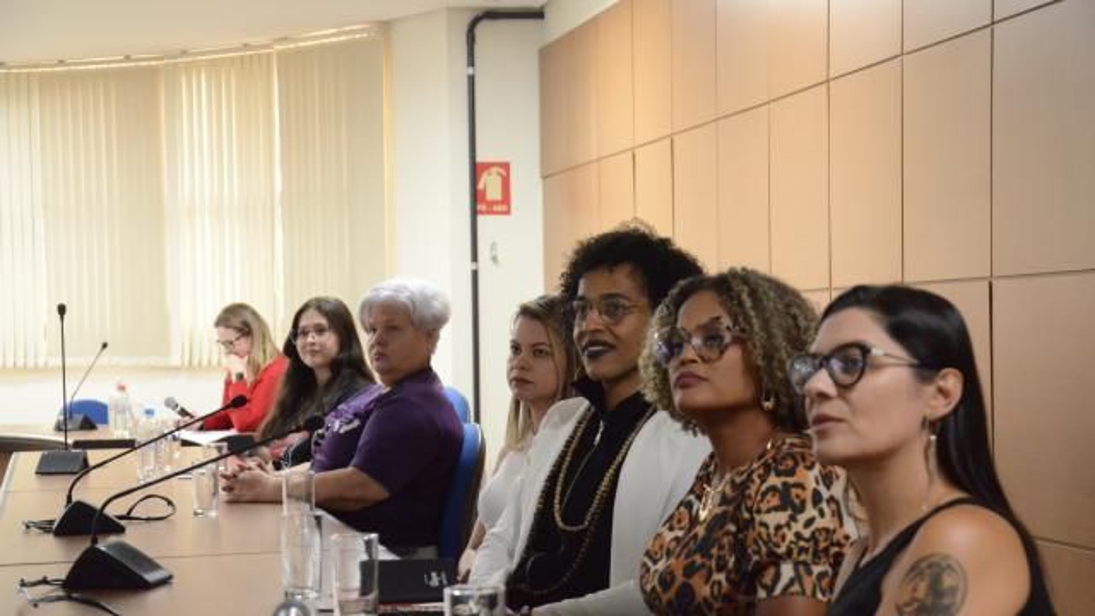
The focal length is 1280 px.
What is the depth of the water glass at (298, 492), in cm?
291.6
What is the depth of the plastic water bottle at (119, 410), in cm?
654.7
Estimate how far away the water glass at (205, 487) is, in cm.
352.0
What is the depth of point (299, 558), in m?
2.371
